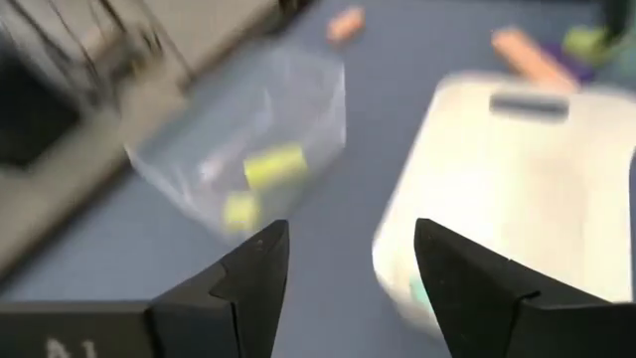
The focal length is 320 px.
What 3D move, in the hand's own frame, puts the fingertips on the purple block located at (581, 71)? Give it in centimetres.

27.0 cm to the right, 5.1 cm up, 26.7 cm forward.

Before grasping the yellow-green block located at (276, 165), does the gripper need to go left? Reply YES or NO.

YES.

In this picture, how far from the camera is the yellow-green block located at (276, 165)? Give it in centimetres.

About 31.4 cm.

